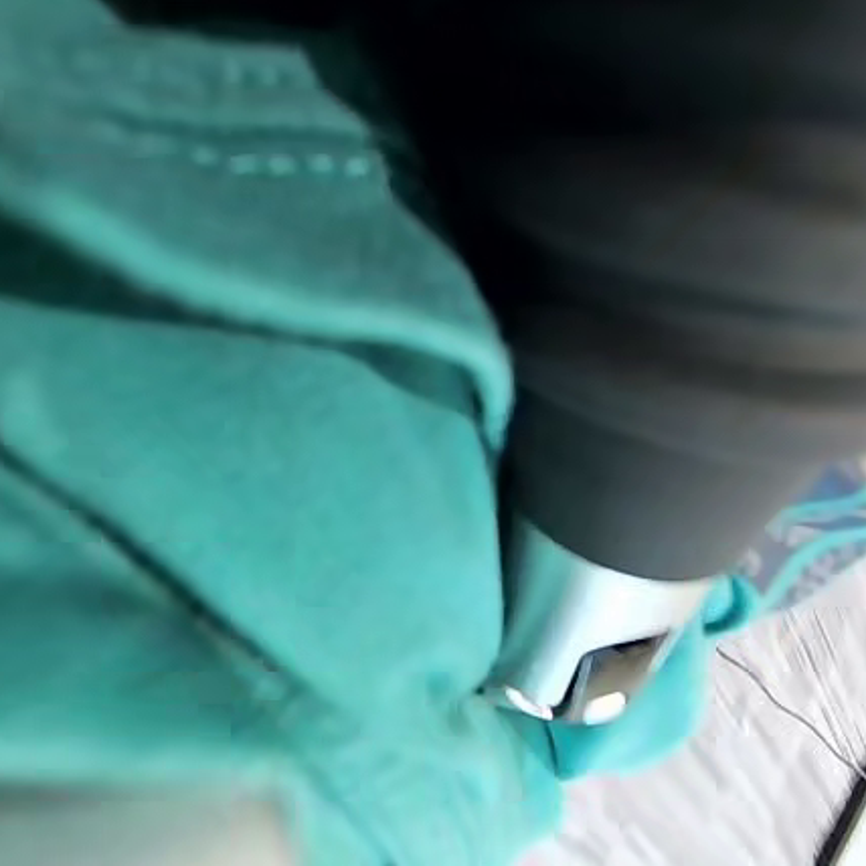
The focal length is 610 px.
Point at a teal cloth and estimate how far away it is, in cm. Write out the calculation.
Pixel: (179, 557)
Opposite edges: (137, 781), (274, 43)
Span in the image = √((274 − 137)² + (781 − 43)²) = 751 px
True span ≈ 9.6 cm
Depth = focal length × true span ÷ span in the image = 610 × 9.6 ÷ 751 = 7.8 cm
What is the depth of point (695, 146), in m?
0.07
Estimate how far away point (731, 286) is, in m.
0.08
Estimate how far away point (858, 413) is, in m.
0.09
